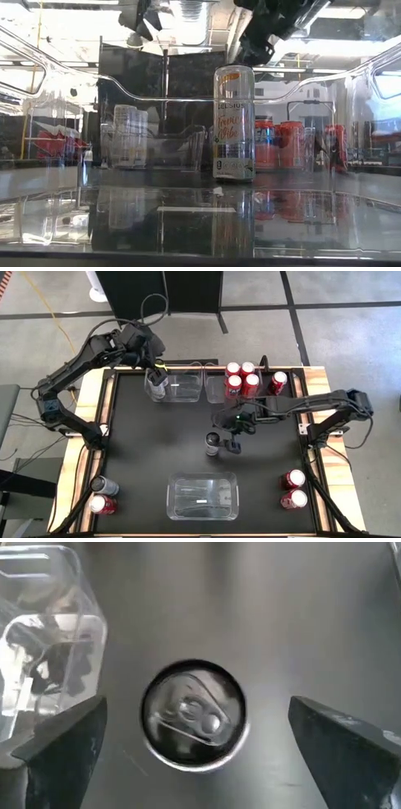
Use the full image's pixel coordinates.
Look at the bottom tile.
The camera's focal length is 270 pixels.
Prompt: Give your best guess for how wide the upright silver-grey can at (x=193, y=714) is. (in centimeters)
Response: roughly 11cm

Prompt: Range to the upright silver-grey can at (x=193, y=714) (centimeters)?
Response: The upright silver-grey can at (x=193, y=714) sits about 29cm away.

